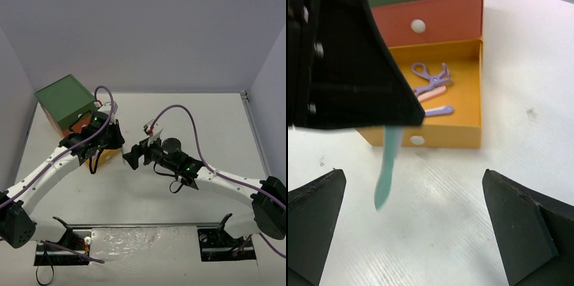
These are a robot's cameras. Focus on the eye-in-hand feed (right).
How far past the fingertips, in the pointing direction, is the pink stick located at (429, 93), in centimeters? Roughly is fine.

26 centimeters.

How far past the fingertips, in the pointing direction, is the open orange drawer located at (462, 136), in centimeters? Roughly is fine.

14 centimeters.

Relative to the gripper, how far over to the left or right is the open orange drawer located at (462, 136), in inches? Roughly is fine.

Right by 3 inches.

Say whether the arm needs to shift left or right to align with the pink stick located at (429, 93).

Right.

